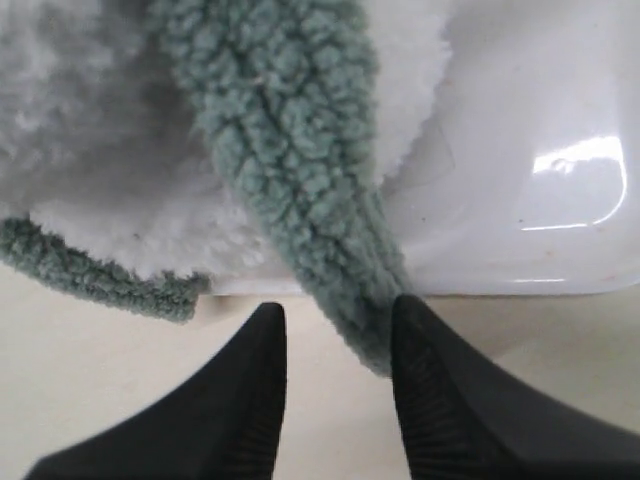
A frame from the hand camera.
the scarf at (291,180) depth value (cm): 9.1
which farther the point at (330,143) vs the point at (431,173): point at (431,173)
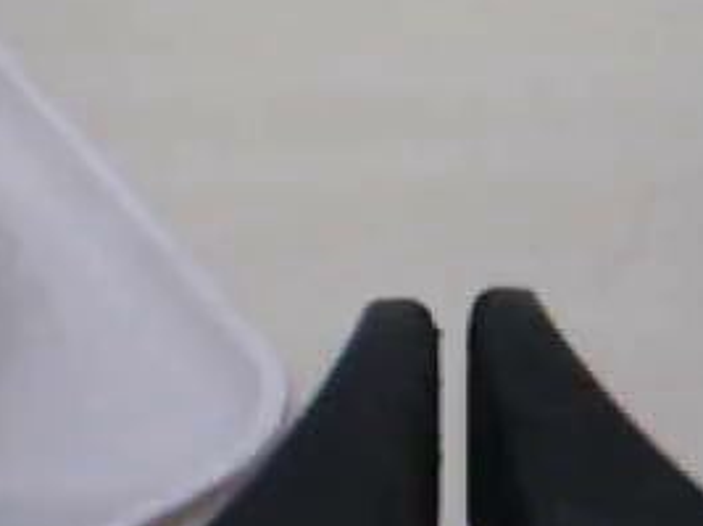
the point at (246,130) depth value (cm): 48.1
which farther the point at (520,498) vs the point at (322,38): point at (322,38)
